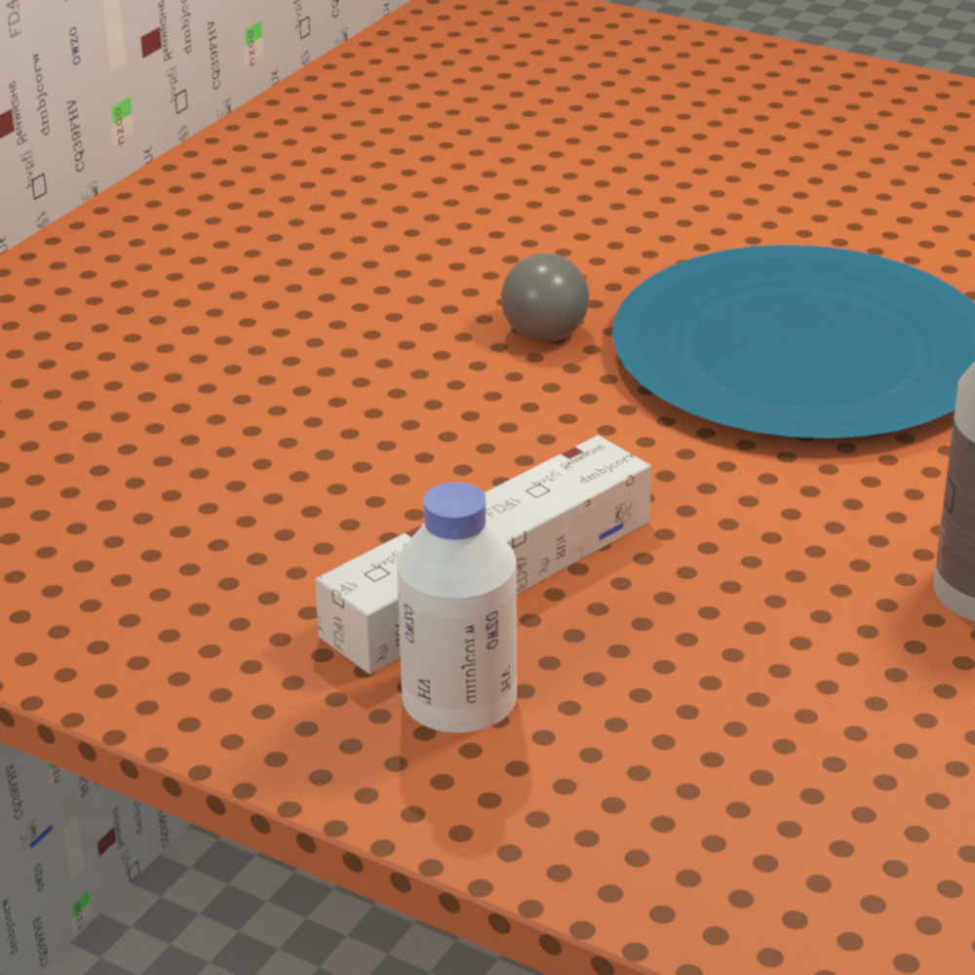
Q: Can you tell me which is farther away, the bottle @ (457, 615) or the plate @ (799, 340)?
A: plate
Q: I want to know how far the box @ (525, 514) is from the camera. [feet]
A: 3.9
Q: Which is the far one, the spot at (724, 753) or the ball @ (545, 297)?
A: ball @ (545, 297)
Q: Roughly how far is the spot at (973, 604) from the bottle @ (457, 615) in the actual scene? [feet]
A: 1.0
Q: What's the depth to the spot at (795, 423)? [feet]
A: 4.3
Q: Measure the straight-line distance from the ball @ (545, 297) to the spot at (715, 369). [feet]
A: 0.4
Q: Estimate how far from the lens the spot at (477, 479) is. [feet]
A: 4.3
